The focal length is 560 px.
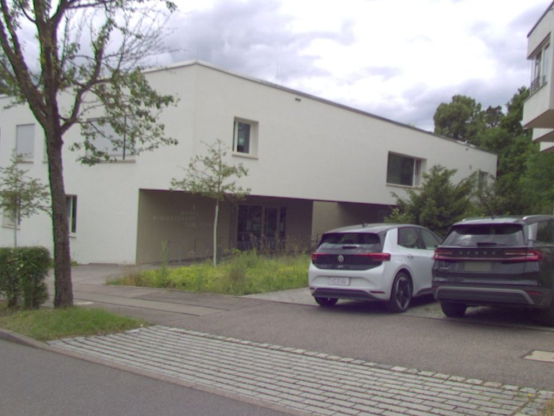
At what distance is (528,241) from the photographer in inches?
299

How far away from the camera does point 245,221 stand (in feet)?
121

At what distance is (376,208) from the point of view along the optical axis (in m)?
37.1

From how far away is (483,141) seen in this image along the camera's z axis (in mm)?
50396

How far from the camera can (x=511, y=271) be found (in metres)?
7.56

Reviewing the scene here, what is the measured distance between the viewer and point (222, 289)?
1282 centimetres

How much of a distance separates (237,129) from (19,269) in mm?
14186

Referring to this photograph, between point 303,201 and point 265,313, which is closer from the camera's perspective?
point 265,313

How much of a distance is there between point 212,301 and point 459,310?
537 centimetres

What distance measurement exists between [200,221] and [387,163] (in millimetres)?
11749

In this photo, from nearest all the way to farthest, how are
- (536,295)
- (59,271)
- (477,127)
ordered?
(536,295)
(59,271)
(477,127)

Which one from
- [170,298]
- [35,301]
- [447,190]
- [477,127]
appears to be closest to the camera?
[35,301]

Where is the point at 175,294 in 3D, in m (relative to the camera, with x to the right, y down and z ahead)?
(-2.38, 1.99, 13.29)

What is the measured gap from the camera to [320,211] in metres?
40.2

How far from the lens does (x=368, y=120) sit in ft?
96.6

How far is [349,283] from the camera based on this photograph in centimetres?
939

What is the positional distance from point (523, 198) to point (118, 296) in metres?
20.5

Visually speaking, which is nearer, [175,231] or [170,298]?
[170,298]

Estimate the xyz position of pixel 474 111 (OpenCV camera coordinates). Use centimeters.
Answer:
(2251, -1059, 6235)

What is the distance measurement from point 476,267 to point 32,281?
7372 millimetres

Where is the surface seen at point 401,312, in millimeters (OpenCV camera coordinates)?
(2143, 1734, 9358)

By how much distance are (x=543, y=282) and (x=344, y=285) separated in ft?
10.8

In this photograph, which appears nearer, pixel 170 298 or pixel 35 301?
pixel 35 301
